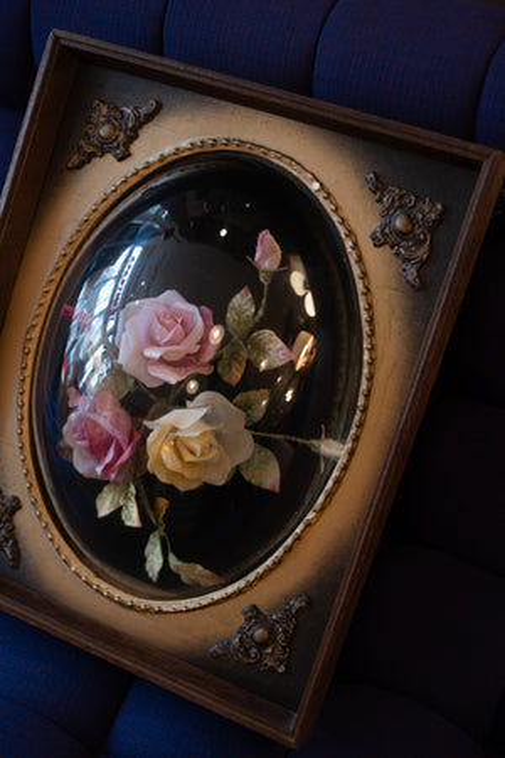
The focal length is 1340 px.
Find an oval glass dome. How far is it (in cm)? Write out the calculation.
Position in the image: (197, 376)
Edges: (143, 595), (251, 154)
Size in the image = √((251 - 143)² + (595 - 154)²) = 454 px
Physical size ≈ 26.5 cm
Depth = focal length × physical size / size in the image = 1340 × 26.5 / 454 = 78.2 cm
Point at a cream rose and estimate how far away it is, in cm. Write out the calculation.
Position in the image: (199, 443)
Edges: (148, 467), (244, 420)
Size in the image = √((244 - 148)² + (467 - 420)²) = 107 px
Physical size ≈ 6.2 cm
Depth = focal length × physical size / size in the image = 1340 × 6.2 / 107 = 77.6 cm
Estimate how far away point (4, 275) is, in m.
0.838
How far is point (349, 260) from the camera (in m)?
0.760
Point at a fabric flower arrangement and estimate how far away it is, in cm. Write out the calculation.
Position in the image: (172, 421)
Edges: (145, 566), (266, 229)
Size in the image = √((266 - 145)² + (566 - 229)²) = 358 px
Physical size ≈ 20.8 cm
Depth = focal length × physical size / size in the image = 1340 × 20.8 / 358 = 77.9 cm
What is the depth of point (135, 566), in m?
0.797
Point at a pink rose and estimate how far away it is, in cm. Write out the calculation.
Position in the image: (165, 339)
Edges: (116, 341), (221, 336)
Size in the image = √((221 - 116)² + (341 - 336)²) = 105 px
Physical size ≈ 6.1 cm
Depth = focal length × physical size / size in the image = 1340 × 6.1 / 105 = 77.8 cm
